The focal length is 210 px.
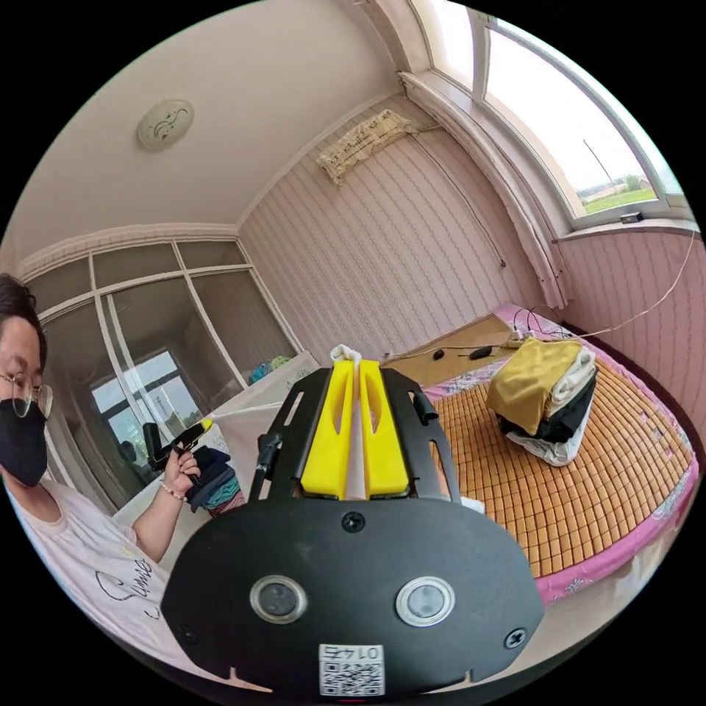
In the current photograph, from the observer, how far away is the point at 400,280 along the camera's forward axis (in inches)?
68.54

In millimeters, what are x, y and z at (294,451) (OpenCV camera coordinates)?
(-21, 32, 67)

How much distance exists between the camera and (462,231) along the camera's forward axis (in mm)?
1406

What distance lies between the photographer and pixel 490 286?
1483 mm

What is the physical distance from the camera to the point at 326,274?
6.382 ft

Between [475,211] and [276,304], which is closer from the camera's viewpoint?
[475,211]

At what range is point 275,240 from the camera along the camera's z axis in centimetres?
198.7

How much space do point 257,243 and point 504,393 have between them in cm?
268.0

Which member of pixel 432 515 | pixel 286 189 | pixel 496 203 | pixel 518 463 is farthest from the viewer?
pixel 286 189

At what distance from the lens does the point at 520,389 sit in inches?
14.83

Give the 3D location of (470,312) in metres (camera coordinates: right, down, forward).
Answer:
(1.016, -0.424, 1.625)

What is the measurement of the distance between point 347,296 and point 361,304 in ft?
0.54

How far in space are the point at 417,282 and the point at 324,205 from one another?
119.0 centimetres

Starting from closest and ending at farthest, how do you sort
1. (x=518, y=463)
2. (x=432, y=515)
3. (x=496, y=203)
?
(x=432, y=515), (x=518, y=463), (x=496, y=203)

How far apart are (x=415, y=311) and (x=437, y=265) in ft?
1.49

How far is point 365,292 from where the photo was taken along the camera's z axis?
1.88 m

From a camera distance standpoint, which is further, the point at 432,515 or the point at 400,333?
the point at 400,333

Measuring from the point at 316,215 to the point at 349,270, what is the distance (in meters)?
0.69

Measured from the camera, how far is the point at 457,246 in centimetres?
147.3

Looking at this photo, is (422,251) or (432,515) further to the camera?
(422,251)

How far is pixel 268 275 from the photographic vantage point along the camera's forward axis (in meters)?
2.17

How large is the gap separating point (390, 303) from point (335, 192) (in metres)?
1.24

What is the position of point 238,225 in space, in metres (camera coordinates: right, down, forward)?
(-1.484, -1.720, 2.059)
